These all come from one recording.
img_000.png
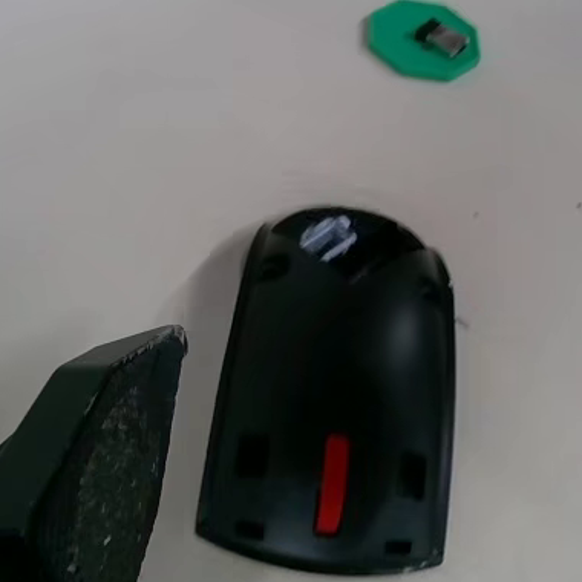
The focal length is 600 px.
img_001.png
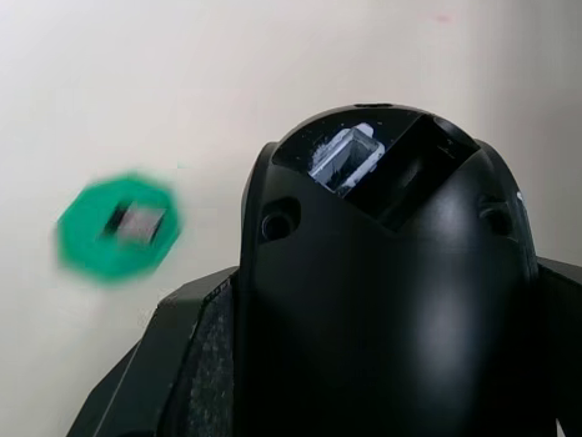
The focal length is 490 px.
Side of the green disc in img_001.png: left.
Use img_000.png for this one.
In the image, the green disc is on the right.
